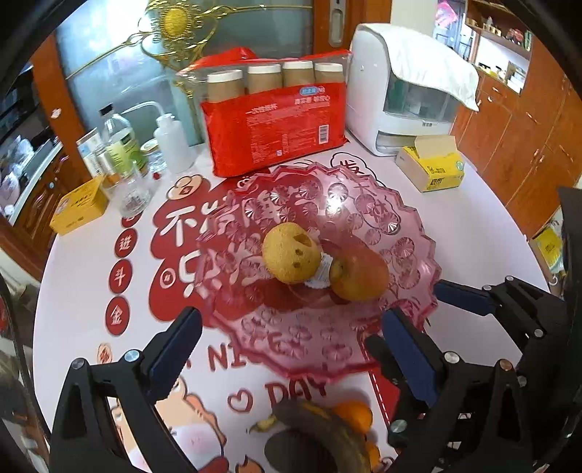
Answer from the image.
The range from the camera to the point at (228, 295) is 22.1 cm.
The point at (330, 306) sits 26.2 cm from the camera.
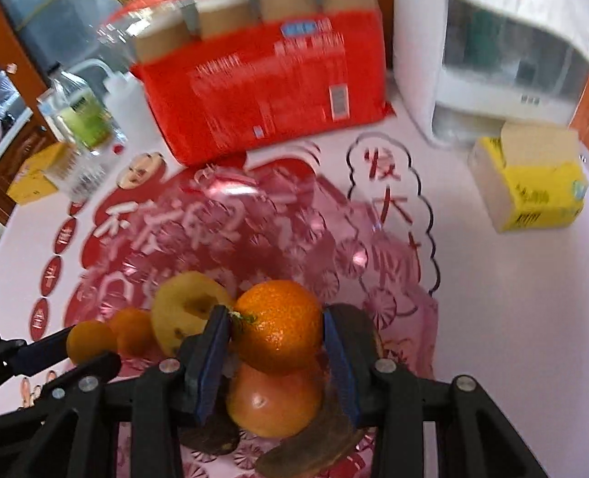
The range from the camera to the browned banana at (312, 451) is 12.2 cm.
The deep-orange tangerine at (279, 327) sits 10.9 cm from the camera.
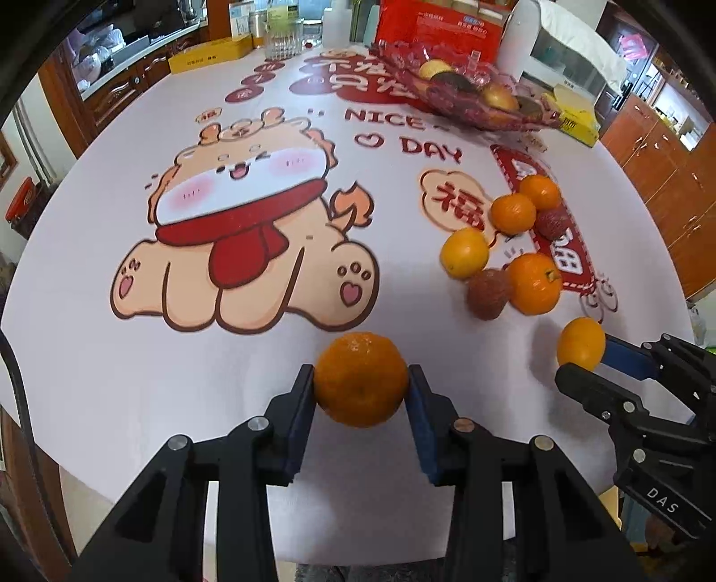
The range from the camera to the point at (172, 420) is 12.7 cm.
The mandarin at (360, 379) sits 10.1 cm from the camera.
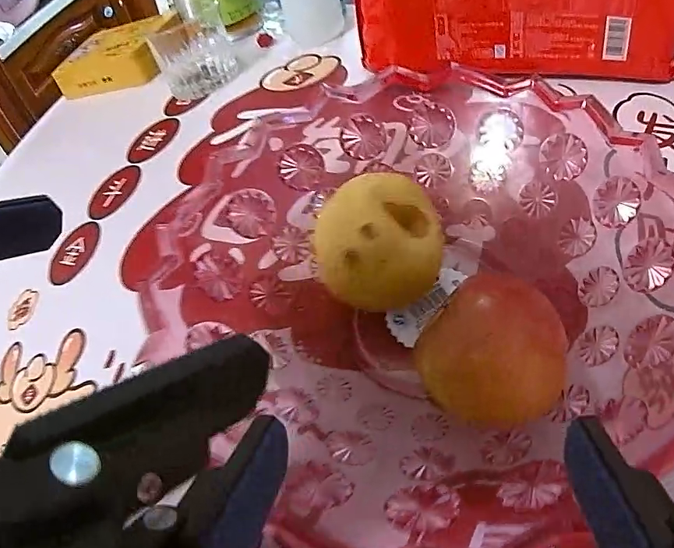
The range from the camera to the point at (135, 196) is 38.4 cm.
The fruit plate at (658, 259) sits 18.9 cm from the camera.
